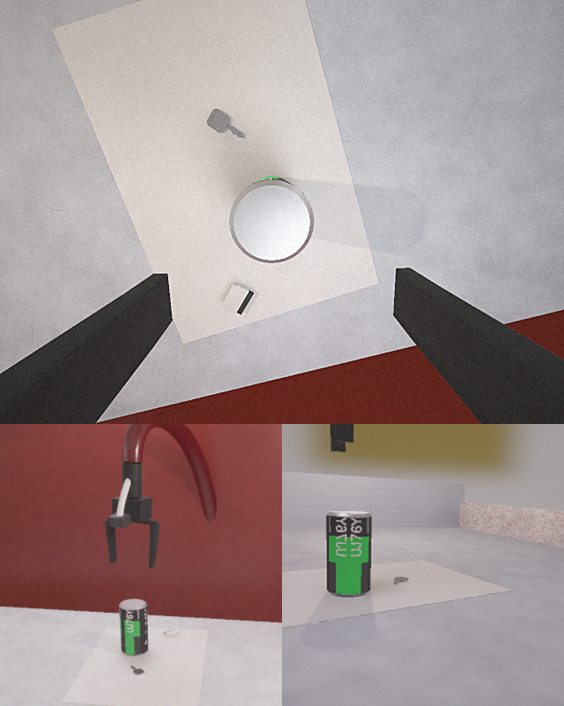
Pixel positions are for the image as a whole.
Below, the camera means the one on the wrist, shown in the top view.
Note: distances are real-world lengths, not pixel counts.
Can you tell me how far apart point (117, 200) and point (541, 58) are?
1.742 feet

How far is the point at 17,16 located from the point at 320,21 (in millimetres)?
327

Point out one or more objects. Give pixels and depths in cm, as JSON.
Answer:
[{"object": "key", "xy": [221, 122], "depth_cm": 29.5}, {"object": "plug", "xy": [237, 299], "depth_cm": 32.2}, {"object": "can", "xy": [272, 220], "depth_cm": 19.4}]

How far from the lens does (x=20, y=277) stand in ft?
1.04

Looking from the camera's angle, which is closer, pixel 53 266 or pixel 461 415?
pixel 53 266

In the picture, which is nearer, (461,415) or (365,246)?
(365,246)

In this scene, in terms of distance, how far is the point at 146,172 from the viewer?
303 mm

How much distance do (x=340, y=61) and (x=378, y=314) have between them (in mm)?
322

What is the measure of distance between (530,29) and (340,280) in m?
0.37

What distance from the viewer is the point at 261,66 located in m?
0.29

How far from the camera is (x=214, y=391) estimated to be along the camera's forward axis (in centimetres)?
35.4

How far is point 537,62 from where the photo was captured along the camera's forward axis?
302mm

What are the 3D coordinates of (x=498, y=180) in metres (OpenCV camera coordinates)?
(0.273, -0.040, 0.323)

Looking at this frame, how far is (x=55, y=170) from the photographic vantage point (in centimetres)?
30.0

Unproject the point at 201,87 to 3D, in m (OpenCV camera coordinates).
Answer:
(-0.092, -0.141, 0.291)

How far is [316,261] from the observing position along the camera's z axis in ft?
1.08

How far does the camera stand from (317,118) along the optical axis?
11.87 inches
